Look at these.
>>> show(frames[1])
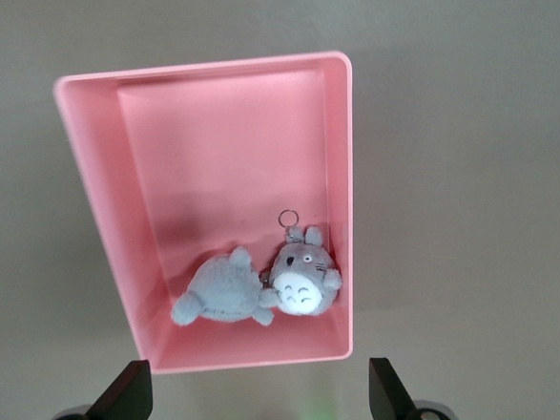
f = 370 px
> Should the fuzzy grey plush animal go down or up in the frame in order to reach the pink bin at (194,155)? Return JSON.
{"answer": "up"}
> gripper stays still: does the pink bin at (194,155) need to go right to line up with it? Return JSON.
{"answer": true}
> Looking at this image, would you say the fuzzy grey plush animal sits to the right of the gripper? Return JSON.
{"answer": false}
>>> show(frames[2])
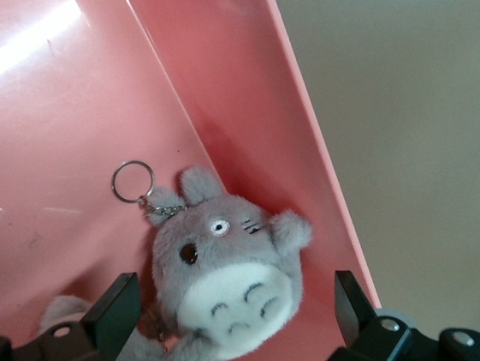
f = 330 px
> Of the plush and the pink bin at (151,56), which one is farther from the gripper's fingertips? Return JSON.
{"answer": "pink bin"}
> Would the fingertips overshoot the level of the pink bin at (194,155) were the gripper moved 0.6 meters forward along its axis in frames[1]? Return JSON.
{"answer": true}
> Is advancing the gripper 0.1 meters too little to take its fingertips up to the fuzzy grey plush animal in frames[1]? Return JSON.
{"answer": true}
